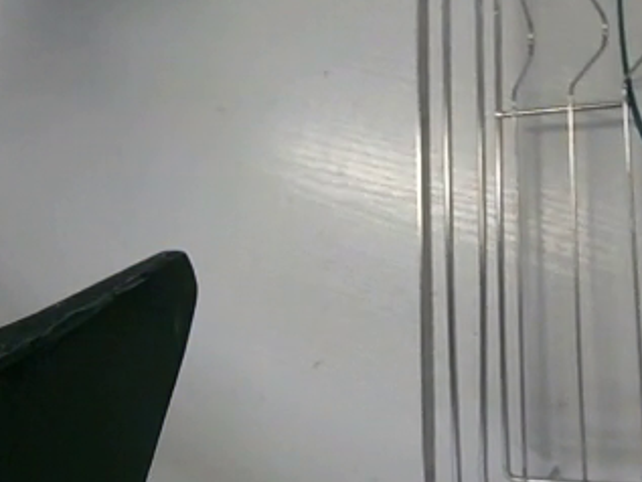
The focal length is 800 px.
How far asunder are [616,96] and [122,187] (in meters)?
0.331

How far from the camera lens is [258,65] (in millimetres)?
523

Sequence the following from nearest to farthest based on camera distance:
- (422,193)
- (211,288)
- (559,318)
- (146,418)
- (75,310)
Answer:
1. (75,310)
2. (146,418)
3. (559,318)
4. (422,193)
5. (211,288)

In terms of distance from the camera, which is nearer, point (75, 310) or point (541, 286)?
point (75, 310)

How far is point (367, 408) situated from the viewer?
1.534 feet

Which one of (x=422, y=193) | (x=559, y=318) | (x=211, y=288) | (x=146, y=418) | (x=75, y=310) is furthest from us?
(x=211, y=288)

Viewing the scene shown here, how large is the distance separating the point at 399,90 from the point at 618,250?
16.2cm

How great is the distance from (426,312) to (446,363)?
41 mm

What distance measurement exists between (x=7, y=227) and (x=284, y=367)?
24.4cm

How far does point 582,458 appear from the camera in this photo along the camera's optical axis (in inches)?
16.03

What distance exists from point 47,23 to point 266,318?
28.7cm

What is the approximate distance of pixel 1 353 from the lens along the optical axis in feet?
0.335

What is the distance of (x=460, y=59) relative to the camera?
460 mm

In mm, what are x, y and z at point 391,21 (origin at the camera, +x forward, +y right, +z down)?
(482, 43, -136)

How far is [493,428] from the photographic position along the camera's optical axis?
0.433 metres

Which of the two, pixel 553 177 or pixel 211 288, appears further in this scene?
pixel 211 288

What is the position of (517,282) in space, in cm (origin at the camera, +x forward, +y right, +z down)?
(43.2, 10.8, 2.3)

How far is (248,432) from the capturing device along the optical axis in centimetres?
50.2

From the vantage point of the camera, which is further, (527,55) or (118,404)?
(527,55)

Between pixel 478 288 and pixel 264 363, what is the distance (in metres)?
0.143

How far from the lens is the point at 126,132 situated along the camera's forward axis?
0.565 metres

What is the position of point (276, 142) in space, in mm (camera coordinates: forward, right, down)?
(511, -27, -62)

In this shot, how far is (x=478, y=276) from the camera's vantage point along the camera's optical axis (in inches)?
17.36
